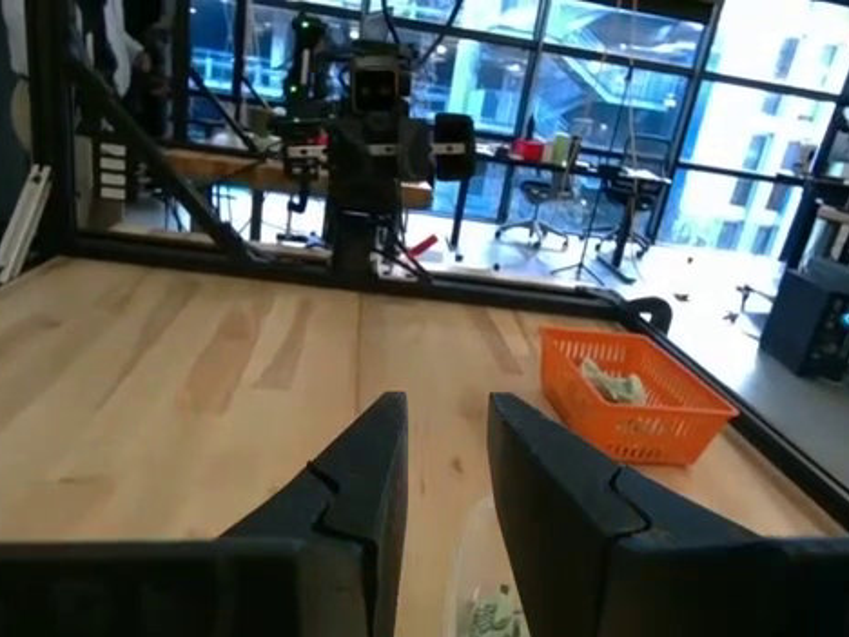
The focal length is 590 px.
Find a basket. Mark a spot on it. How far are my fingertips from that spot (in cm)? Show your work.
Where the fingertips would meet: at (463, 424), depth ≈ 10.9 cm
Basket: at (659, 432), depth ≈ 44.1 cm
Forward = object depth - fingertip depth = 44.1 - 10.9 = 33.2 cm
Right of the fingertips ≈ 17.9 cm
Down from the fingertips ≈ 6.3 cm
Total distance = √(forward² + right² + down²) = √(33.2² + 17.9² + 6.3²) = 38.2 cm
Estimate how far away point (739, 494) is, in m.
0.440
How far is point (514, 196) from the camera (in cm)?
426.7
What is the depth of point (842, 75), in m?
4.241
